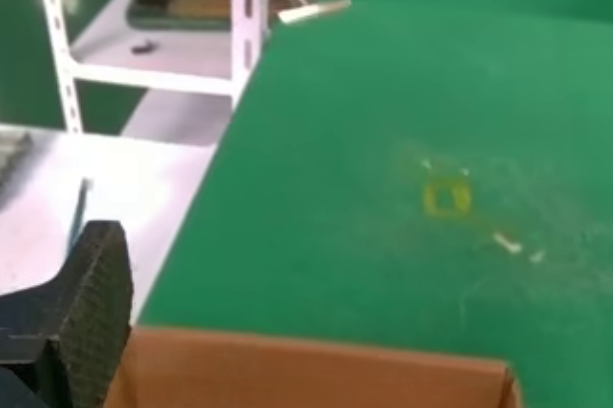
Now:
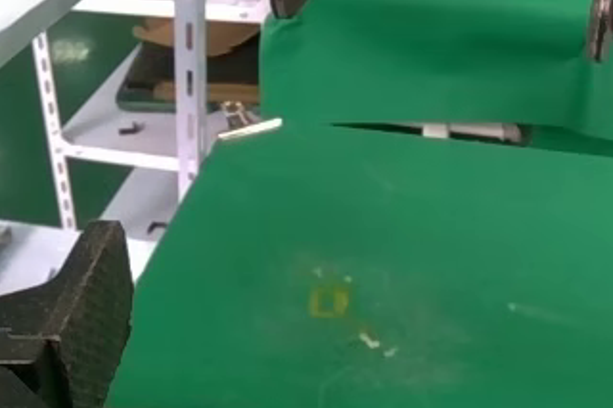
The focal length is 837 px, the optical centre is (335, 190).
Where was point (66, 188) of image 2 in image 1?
[75, 113]
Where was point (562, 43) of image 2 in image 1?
out of view
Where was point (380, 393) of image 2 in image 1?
[534, 306]
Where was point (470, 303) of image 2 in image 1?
out of view
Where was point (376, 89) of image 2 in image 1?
out of view
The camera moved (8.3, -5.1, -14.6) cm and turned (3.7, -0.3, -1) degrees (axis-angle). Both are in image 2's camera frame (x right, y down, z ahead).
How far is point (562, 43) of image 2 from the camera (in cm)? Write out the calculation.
Same point in image 1: out of view, so can't triangulate
Depth ≈ 140.7 cm
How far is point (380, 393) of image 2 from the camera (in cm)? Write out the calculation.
Same point in image 1: (534, 306)
Lens distortion: small
With the camera's turn undone = (534, 306) rotated by (-3.7, 0.3, 1) degrees = (538, 365)
Disparity in x = 538 - 380 = 158 px
Pixels from centre = 538 - 335 = 203 px
Depth = (focal length × move right - pixels from centre × move ahead) / disparity = (837 × 8.3 - 203 × (-14.6)) / 158 = (6947.1 - (-2963.8)) / 158 = 9910.9 / 158 = 62.7 cm
